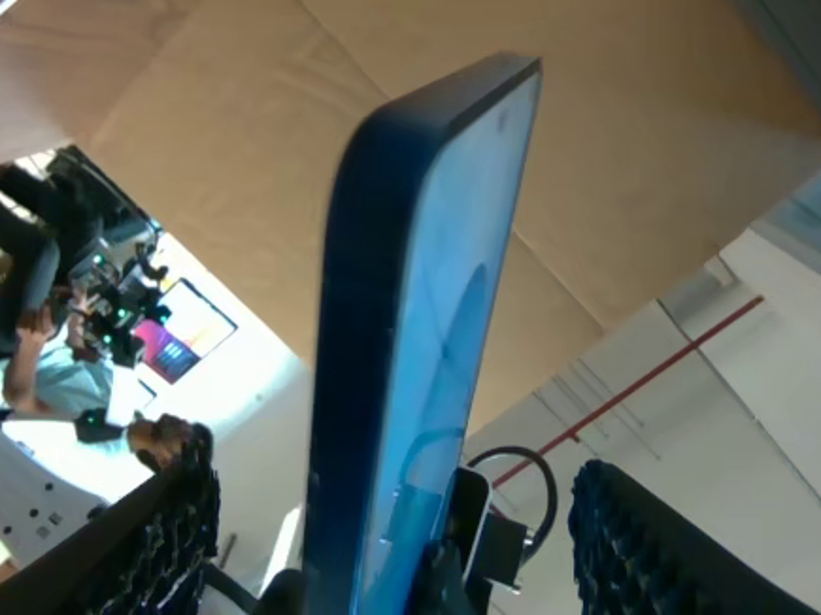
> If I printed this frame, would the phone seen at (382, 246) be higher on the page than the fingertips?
Yes.
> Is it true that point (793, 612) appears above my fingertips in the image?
No.
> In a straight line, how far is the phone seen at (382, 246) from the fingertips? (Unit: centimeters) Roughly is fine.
6 centimeters.
